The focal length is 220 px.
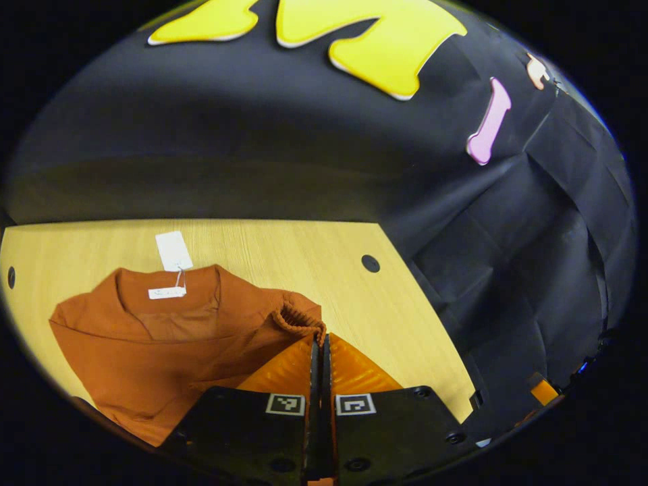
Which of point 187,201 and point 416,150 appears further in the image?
point 416,150

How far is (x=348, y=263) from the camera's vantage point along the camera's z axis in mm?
456

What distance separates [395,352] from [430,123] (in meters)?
0.467

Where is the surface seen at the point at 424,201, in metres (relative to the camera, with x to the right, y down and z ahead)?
(0.292, -0.139, 0.573)

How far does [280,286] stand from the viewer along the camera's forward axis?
0.337 m

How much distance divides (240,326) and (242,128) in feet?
0.929

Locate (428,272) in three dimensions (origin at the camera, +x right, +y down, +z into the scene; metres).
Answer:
(0.477, 0.150, 0.892)

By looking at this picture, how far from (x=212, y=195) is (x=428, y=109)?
1.229 feet

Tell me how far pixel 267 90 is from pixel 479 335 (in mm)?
1196

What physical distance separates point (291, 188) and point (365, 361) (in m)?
0.316

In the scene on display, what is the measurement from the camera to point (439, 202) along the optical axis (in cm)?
61.7

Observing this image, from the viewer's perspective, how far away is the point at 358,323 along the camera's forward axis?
35.2 centimetres

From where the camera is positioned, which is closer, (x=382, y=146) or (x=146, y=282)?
(x=146, y=282)

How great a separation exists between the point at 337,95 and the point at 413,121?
140 millimetres

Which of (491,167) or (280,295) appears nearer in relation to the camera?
(280,295)

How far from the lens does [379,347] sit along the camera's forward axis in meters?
0.331

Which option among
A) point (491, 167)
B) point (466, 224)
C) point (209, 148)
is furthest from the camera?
point (466, 224)

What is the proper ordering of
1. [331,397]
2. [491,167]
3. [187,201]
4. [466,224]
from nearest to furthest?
[331,397]
[187,201]
[491,167]
[466,224]

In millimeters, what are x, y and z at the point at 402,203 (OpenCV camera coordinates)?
(210, -120, 542)

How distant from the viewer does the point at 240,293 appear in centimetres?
28.4

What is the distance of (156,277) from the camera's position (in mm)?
235

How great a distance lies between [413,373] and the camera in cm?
31.2

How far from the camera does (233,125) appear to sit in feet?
0.656
